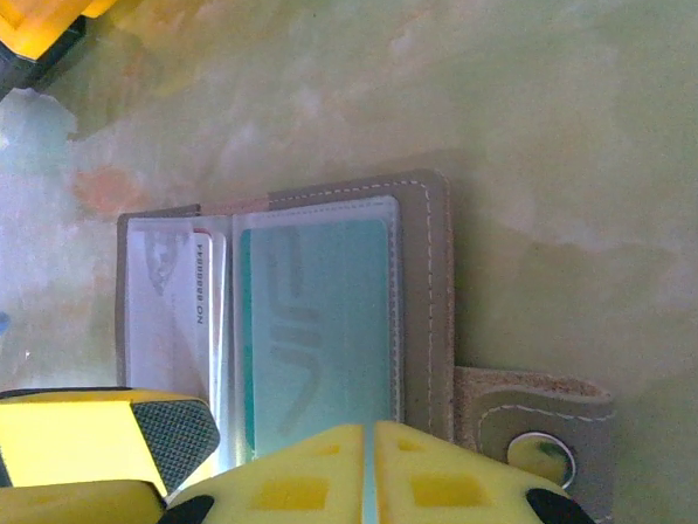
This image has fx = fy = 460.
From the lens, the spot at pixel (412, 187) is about 10 cm away.
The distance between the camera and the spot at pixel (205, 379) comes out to 14 cm.
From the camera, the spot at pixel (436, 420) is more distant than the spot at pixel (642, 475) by 2 cm.
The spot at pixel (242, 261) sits 13 cm from the camera.
